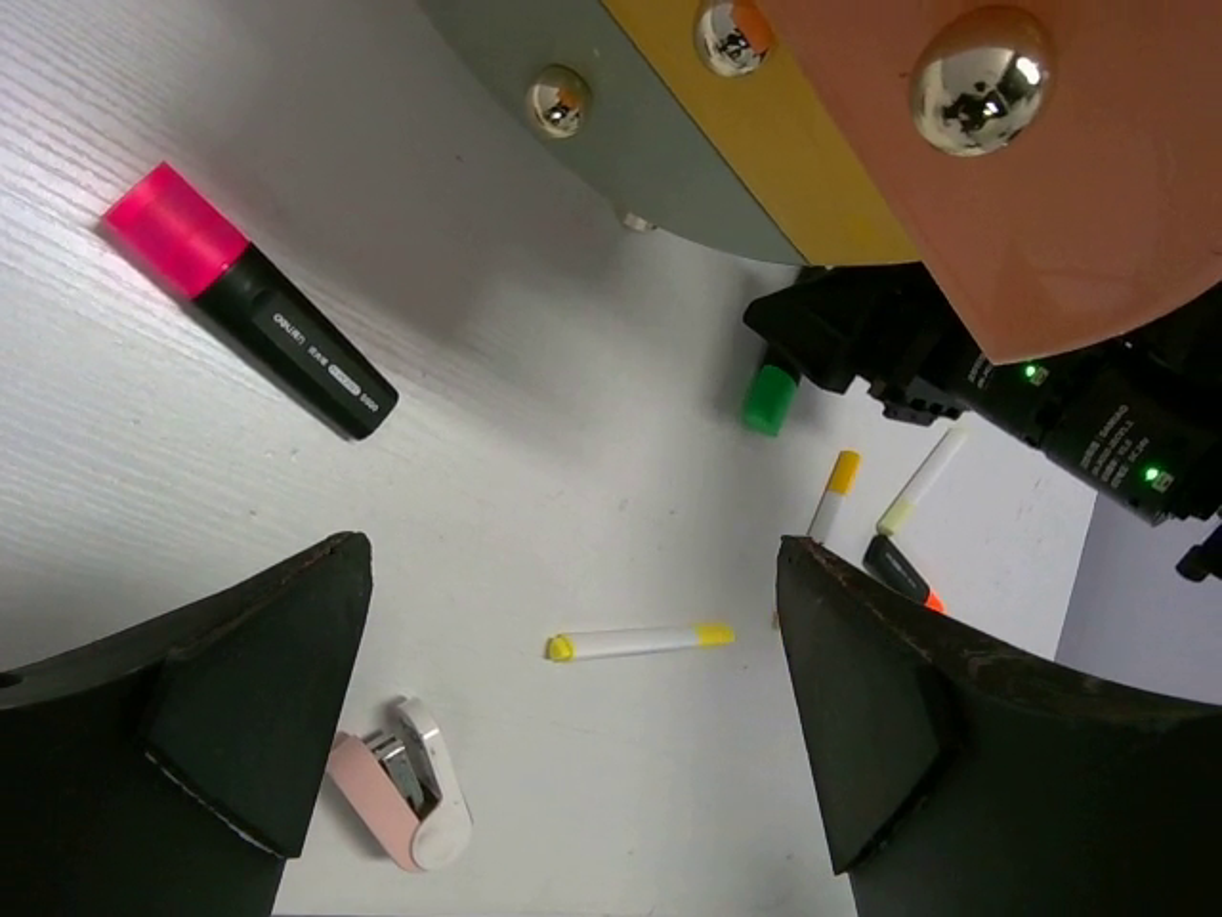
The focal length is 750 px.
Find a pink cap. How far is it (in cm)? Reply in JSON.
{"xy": [163, 218], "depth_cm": 22.0}
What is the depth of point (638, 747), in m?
0.395
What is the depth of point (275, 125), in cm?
25.0
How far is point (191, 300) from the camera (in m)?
0.233
